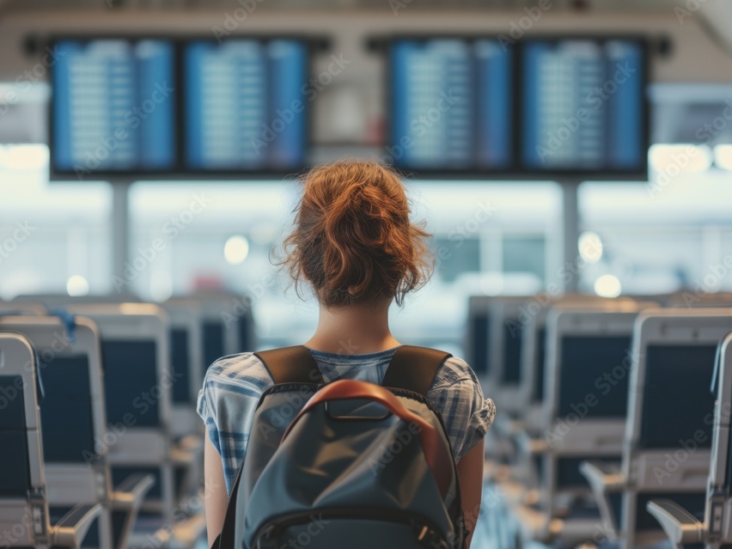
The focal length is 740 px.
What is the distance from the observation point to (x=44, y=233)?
236 inches

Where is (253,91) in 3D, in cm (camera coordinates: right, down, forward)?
(-69, -111, 449)

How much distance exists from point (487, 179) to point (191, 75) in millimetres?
1917

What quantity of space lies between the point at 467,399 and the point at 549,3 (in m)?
4.52

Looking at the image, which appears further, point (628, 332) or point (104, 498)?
point (628, 332)

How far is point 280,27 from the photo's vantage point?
15.0 ft

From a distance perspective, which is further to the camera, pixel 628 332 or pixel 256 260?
pixel 256 260

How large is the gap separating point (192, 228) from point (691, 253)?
431cm

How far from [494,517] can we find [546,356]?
4.24 feet

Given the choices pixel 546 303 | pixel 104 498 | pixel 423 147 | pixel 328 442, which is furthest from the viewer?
pixel 423 147

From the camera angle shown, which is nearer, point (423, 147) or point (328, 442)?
point (328, 442)

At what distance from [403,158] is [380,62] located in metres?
0.71

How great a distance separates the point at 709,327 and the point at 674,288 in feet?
12.0

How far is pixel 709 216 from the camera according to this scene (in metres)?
6.78

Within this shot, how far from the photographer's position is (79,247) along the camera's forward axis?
235 inches

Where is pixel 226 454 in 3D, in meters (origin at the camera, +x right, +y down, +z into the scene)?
(-0.23, 0.29, 1.21)

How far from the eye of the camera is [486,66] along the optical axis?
4548mm

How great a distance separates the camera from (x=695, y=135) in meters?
5.15

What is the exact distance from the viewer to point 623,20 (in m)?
4.64

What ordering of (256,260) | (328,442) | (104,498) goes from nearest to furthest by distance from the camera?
(328,442) < (104,498) < (256,260)

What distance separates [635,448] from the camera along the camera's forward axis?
223 cm

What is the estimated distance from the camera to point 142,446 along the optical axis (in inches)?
106

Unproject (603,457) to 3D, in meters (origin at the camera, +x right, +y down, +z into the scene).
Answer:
(0.91, 0.70, 2.85)
